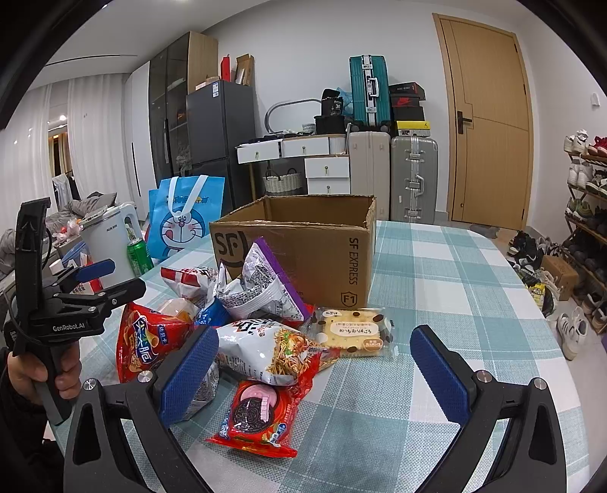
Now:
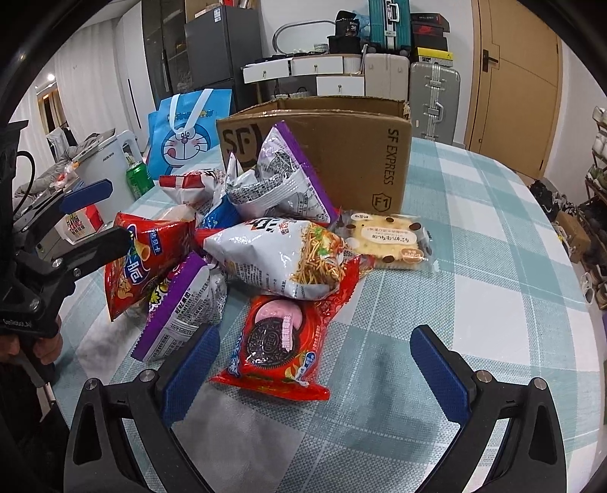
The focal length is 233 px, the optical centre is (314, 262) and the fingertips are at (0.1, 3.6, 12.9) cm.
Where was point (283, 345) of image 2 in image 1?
[261, 418]
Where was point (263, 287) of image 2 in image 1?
[247, 375]
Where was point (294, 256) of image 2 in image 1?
[269, 354]
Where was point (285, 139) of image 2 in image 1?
[264, 253]
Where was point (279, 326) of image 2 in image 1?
[259, 404]
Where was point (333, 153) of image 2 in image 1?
[306, 260]
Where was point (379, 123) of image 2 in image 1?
[342, 233]
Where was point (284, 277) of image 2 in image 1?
[261, 369]
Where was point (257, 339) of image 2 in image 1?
[242, 413]
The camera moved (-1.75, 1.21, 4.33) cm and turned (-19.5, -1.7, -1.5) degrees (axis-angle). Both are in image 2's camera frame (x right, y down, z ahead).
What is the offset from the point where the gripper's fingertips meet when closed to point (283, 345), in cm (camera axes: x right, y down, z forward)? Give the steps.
Match in image 1: (261, 418)
Lens distortion: too large to triangulate
Depth ≈ 11.4 cm
Right of the camera ≈ -1.6 cm
Down from the camera ≈ 4.3 cm
From the fingertips = (right, down, depth) − fingertips = (-1.6, 4.3, 11.4) − (0.1, 3.6, 12.9) = (-1.7, 0.7, -1.5) cm
Between the fingers? yes
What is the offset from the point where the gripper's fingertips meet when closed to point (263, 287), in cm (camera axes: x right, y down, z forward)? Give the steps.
Match in image 1: (247, 375)
Lens distortion: too large to triangulate
Depth ≈ 13.3 cm
Right of the camera = (x − centre x) × depth / focal length = (263 − 314) × 13.3 / 233 = -2.9 cm
Down from the camera = (y − centre y) × depth / focal length = (287 − 262) × 13.3 / 233 = 1.4 cm
From the fingertips = (right, down, depth) − fingertips = (-2.9, 1.4, 13.3) − (0.1, 3.6, 12.9) = (-3.0, -2.2, 0.4) cm
Between the fingers? no
